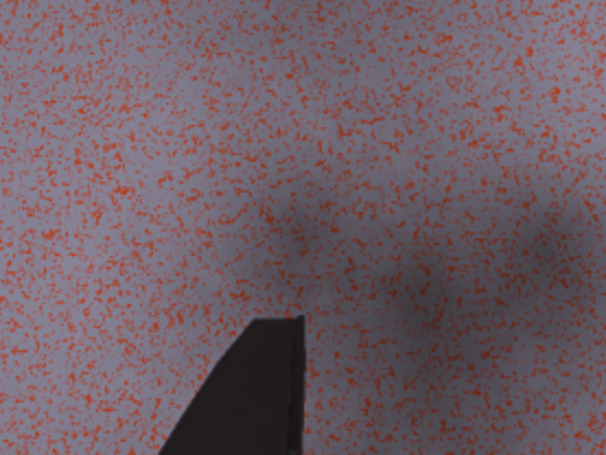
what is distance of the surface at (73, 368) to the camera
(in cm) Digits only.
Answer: 27.2
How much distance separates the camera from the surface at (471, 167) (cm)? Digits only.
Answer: 25.7
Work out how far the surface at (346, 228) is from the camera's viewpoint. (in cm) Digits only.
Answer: 26.2
